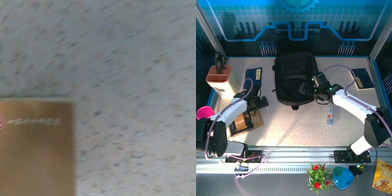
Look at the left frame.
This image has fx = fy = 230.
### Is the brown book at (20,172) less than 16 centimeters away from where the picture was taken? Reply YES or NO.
YES

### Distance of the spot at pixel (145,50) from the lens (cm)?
Somewhere near 14.7 centimeters.

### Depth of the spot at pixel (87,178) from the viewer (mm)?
Around 144 millimeters.

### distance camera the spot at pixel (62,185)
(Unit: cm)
It's about 12.4 centimeters away.

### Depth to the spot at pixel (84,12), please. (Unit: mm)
Maybe 138 millimeters.

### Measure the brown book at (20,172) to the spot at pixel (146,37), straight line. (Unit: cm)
Best guess: 10.9 centimeters.

